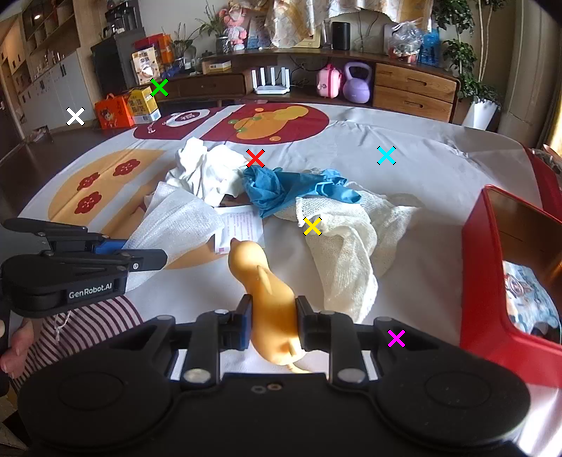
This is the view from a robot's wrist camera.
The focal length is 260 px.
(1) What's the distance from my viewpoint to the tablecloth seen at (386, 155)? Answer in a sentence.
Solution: Along the camera's viewing axis, the tablecloth seen at (386, 155) is 37.5 cm out.
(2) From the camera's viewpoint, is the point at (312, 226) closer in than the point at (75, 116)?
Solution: Yep
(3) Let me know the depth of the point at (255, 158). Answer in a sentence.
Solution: From the lens, the point at (255, 158) is about 38.2 cm away.
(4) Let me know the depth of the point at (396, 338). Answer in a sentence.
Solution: Looking through the camera, the point at (396, 338) is about 7.3 cm away.
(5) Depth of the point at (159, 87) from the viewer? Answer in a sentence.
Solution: The point at (159, 87) sits 177.6 cm from the camera.
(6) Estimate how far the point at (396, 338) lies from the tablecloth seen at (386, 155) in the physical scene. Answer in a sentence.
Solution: The distance separating the tablecloth seen at (386, 155) and the point at (396, 338) is roughly 37.0 cm.
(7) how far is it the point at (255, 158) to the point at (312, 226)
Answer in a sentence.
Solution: The point at (312, 226) lies at a distance from the point at (255, 158) of about 19.2 cm.
